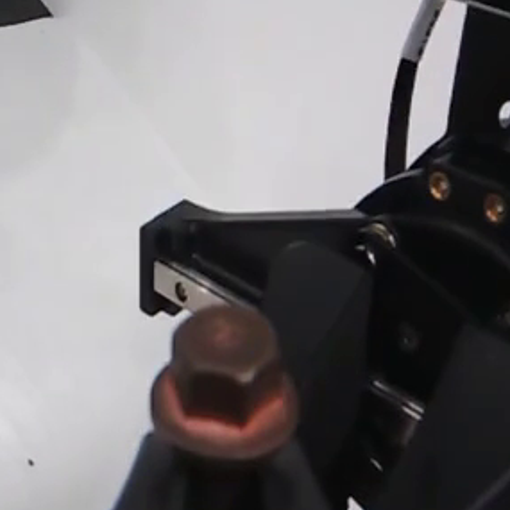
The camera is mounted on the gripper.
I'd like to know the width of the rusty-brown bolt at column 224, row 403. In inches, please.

0.7in

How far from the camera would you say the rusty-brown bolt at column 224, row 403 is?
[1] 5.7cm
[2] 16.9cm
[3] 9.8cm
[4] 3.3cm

3

